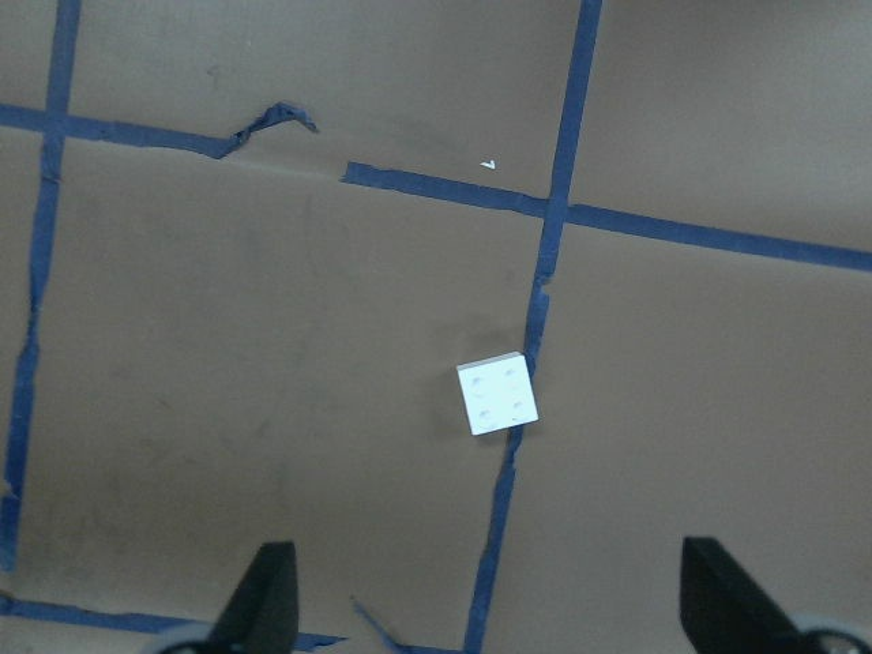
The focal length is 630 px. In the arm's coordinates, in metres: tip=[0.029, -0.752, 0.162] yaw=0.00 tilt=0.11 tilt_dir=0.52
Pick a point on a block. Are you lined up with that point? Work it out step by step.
Block: at (495, 384)
Spot straight below the gripper: (434, 425)
Offset right in the picture ≈ 0.027 m
Offset up in the picture ≈ 0.023 m
Picture right, in the arm's axes = (cos(yaw), sin(yaw)) = (cos(0.00), sin(0.00)) = (1.000, 0.000)
Picture up, in the arm's axes = (-sin(yaw), cos(yaw)) = (0.000, 1.000)
Move = offset right * picture right + offset up * picture up = 0.027 * (1.000, 0.000) + 0.023 * (0.000, 1.000) = (0.027, 0.023) m
New position = tip + move = (0.029, -0.752) + (0.027, 0.023) = (0.056, -0.729) m
Distance to move = sqrt(0.027^2 + 0.023^2) = 0.035 m
Lined up (within 0.02 m)? 0.035 >= 0.02, so no
